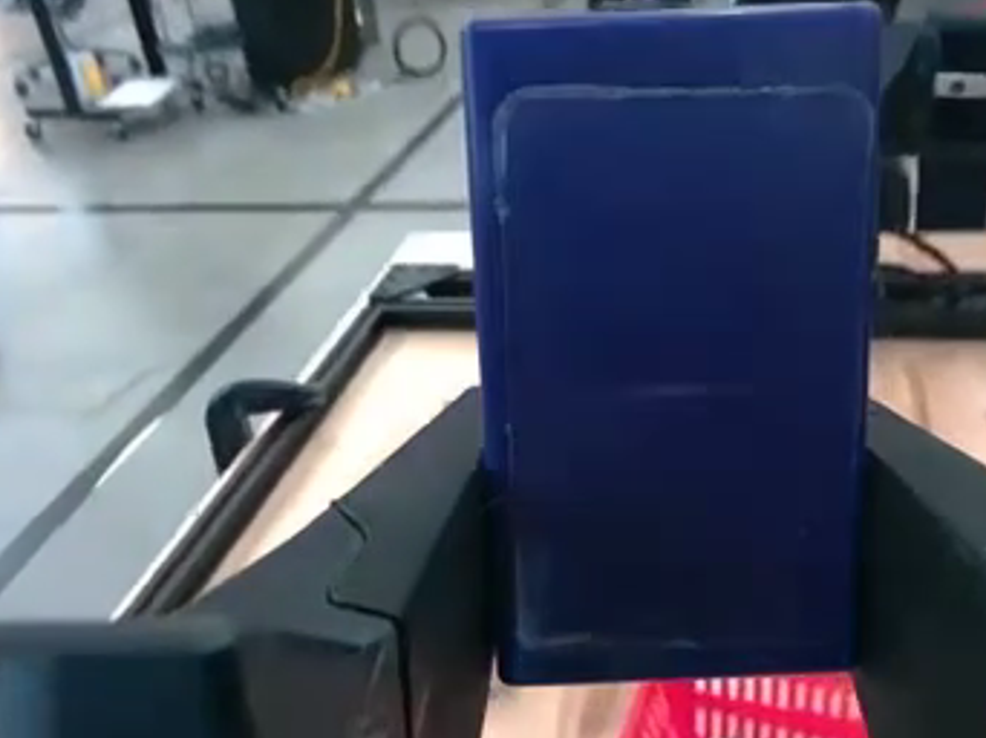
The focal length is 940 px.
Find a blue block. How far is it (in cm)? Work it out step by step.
Location: (667, 125)
Endpoints: (671, 14), (692, 676)
Span in the image = √((692 - 671)² + (676 - 14)²) = 662 px
True span ≈ 6.0 cm
Distance from the camera = focal length · true span / span in the image = 940 · 6.0 / 662 = 8.5 cm
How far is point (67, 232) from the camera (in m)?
3.192
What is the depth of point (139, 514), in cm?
185.3
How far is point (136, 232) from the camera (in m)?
3.147
